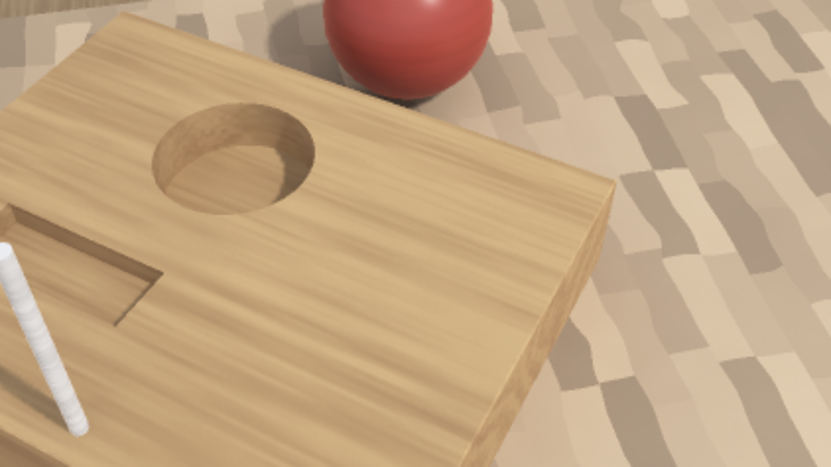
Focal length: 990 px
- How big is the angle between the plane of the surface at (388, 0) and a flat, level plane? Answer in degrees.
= 49
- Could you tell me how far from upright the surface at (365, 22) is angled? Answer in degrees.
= 25
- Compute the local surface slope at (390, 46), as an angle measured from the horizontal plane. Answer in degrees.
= 77
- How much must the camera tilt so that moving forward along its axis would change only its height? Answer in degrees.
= 42
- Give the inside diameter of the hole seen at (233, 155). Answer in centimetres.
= 5
